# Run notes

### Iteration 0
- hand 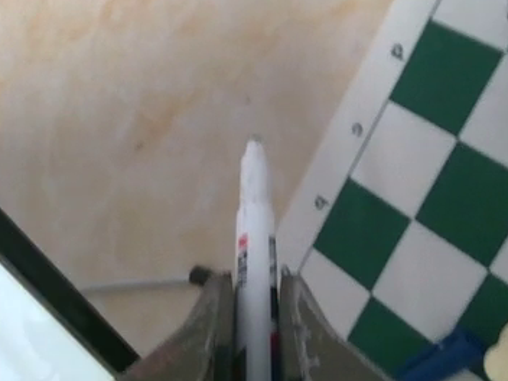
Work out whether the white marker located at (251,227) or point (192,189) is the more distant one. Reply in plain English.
Point (192,189) lies farther out.
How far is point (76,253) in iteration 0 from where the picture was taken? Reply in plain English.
Its depth is about 41cm.
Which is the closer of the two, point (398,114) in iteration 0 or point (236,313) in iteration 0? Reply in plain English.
Point (236,313) in iteration 0 is closer to the camera.

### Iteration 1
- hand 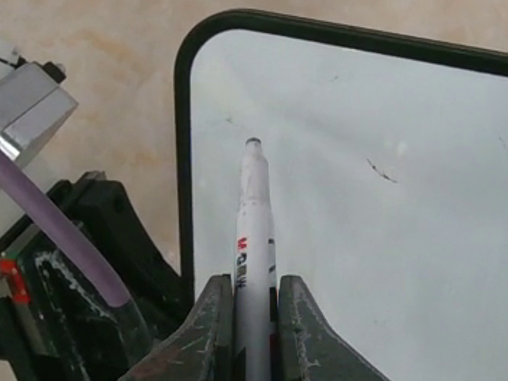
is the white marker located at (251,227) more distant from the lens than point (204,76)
No.
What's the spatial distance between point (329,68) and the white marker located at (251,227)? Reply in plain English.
Around 7cm, point to point.
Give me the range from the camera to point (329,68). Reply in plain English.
Approximately 20cm.

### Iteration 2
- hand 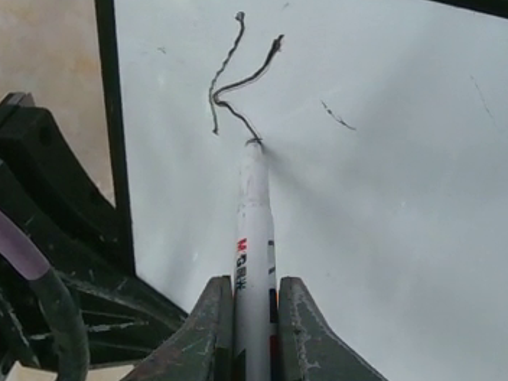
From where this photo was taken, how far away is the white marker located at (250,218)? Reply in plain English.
It's 15cm away.
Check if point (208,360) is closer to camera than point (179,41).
Yes.
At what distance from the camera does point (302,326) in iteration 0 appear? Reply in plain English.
It's 10cm away.
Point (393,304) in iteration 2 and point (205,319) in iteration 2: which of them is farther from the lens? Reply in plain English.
Point (393,304) in iteration 2 is further.

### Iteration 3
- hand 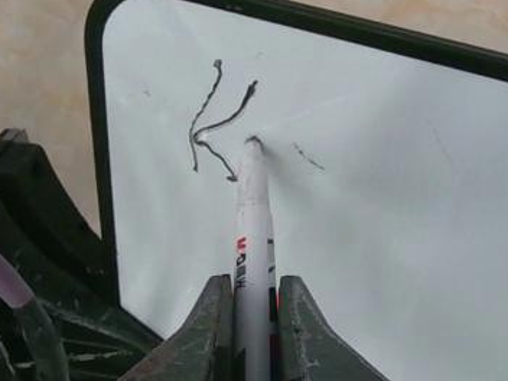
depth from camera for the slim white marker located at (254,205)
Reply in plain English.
Roughly 17cm.
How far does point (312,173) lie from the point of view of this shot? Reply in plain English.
19cm or so.
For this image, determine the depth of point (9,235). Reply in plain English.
It's roughly 24cm from the lens.
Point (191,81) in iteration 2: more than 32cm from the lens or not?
No.
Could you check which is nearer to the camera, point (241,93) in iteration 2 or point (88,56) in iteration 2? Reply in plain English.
Closer: point (241,93) in iteration 2
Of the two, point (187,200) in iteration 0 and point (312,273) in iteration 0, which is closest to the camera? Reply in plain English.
Point (312,273) in iteration 0 is closest.
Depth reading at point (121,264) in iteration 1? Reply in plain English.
Its depth is about 27cm.
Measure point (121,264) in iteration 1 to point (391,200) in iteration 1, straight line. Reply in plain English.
Around 12cm, point to point.
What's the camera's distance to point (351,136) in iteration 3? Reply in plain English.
Depth: 18cm.
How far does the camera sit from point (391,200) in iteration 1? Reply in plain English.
About 21cm.
